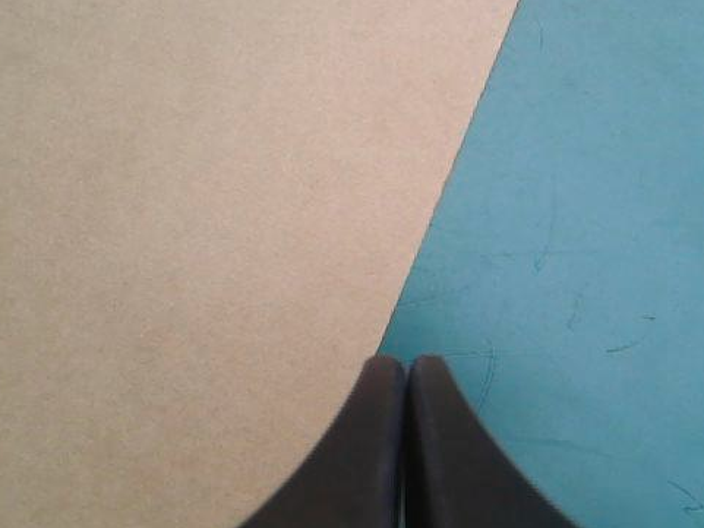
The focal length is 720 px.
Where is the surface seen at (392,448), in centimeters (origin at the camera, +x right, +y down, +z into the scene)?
(0.5, 2.3, 9.2)

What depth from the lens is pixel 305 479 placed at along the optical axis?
0.08 m

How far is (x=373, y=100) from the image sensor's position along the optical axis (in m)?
0.26

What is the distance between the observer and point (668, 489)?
24.6 cm

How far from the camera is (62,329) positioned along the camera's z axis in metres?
0.26

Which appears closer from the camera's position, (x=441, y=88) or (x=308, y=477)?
(x=308, y=477)

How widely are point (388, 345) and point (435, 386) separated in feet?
0.48

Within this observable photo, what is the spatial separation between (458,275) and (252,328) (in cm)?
7.4

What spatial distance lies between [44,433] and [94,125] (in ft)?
0.35

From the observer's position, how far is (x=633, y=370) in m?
0.25

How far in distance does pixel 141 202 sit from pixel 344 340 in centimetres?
8.6

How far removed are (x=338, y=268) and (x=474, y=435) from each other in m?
0.16

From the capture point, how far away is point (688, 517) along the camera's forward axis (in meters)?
0.24

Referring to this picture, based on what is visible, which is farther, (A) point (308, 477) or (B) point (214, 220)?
(B) point (214, 220)

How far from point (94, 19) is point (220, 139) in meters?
0.06

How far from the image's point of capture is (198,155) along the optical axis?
0.847 ft

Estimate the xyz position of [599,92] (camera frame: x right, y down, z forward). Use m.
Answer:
(0.090, -0.062, 0.256)

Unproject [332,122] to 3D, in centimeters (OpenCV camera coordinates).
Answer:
(-0.7, -5.1, 25.8)

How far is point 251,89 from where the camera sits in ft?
0.85

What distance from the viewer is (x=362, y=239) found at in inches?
10.01
